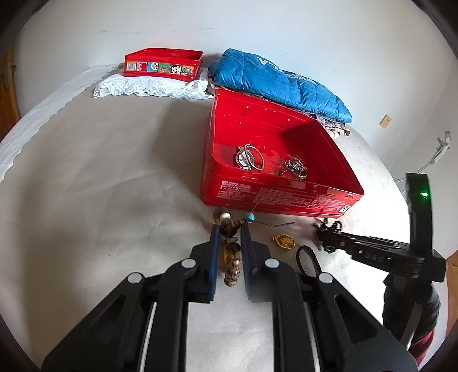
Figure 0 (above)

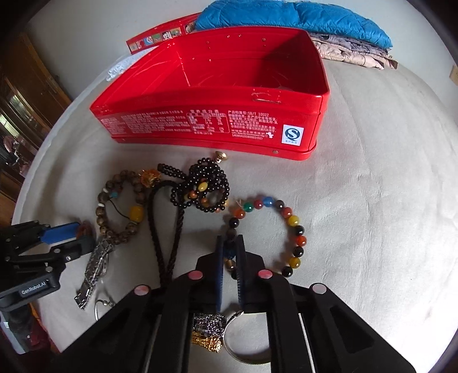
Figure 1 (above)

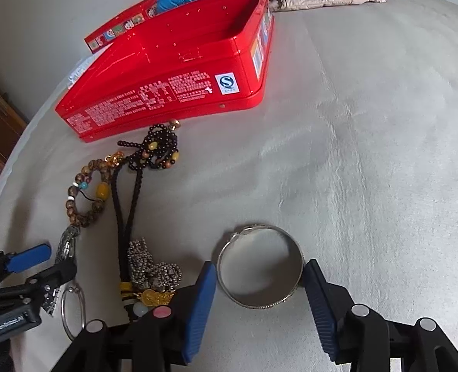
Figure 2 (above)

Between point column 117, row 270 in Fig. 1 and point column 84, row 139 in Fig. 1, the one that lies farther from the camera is point column 84, row 139 in Fig. 1.
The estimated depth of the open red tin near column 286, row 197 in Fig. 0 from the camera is 8.2 inches.
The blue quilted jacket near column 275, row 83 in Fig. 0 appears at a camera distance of 16.1 inches.
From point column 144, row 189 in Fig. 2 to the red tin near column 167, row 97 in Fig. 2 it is 3.3 inches.
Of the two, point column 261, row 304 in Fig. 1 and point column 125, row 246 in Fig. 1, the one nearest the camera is point column 261, row 304 in Fig. 1.
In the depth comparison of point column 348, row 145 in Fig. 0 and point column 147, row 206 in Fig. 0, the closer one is point column 147, row 206 in Fig. 0.
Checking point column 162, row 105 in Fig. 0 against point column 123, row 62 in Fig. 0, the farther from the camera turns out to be point column 123, row 62 in Fig. 0.
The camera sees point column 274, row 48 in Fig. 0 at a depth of 20.7 inches.
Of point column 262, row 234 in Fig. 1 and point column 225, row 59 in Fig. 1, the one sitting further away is point column 225, row 59 in Fig. 1.
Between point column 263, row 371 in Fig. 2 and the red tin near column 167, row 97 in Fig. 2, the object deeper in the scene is the red tin near column 167, row 97 in Fig. 2.
